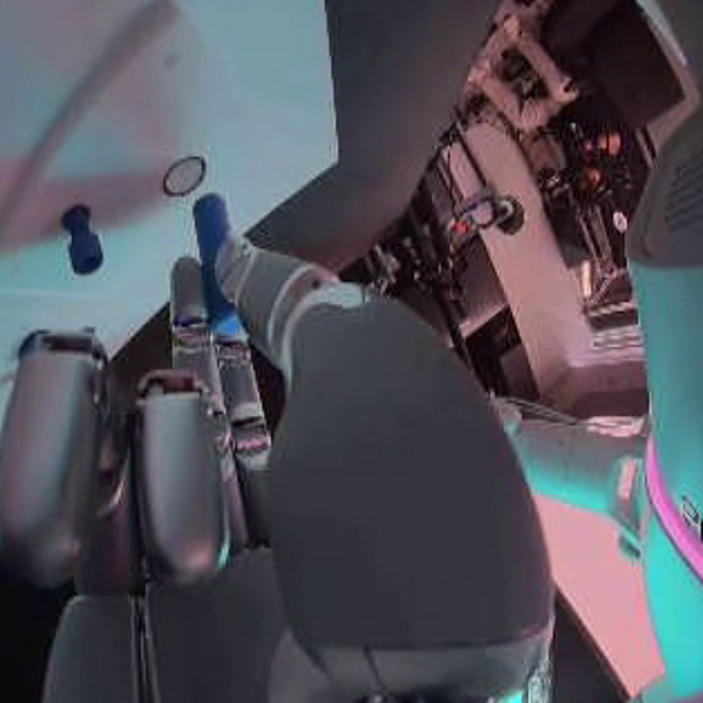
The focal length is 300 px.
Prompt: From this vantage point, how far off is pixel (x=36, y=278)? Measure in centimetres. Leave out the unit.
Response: 8.5

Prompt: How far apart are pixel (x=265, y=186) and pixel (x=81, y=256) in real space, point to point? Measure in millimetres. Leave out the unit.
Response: 126

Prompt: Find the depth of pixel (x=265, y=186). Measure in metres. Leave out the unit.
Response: 0.182

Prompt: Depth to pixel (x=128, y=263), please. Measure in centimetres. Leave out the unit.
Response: 13.6

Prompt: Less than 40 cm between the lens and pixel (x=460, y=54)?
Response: Yes.

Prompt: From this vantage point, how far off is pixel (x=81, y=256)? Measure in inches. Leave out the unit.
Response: 3.1

